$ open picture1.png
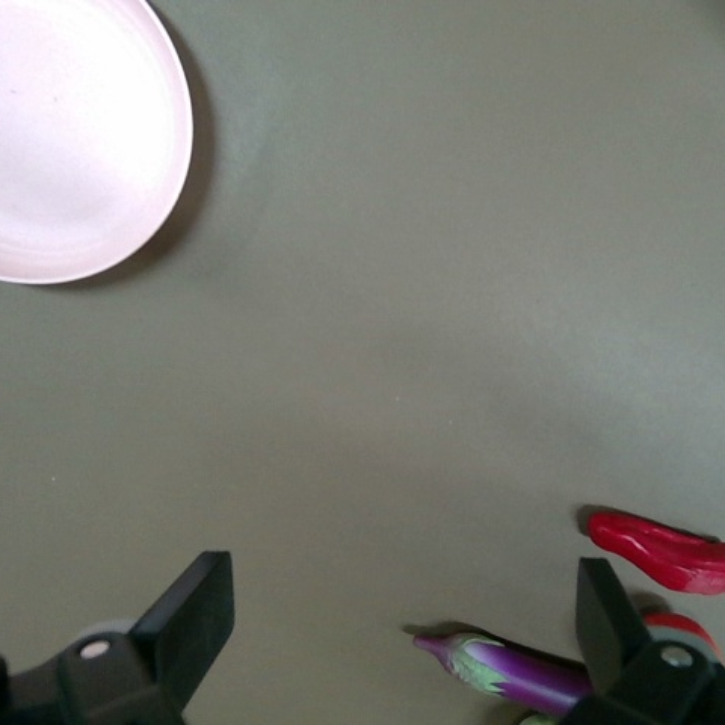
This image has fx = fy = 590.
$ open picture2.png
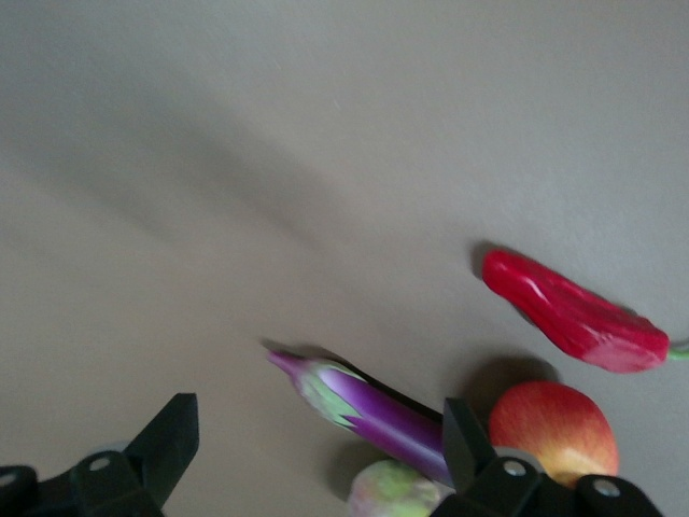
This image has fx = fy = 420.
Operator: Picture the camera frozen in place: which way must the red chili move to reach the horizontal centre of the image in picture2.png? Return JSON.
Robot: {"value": "left"}
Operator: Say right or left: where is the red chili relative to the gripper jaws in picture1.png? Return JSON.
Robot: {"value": "right"}
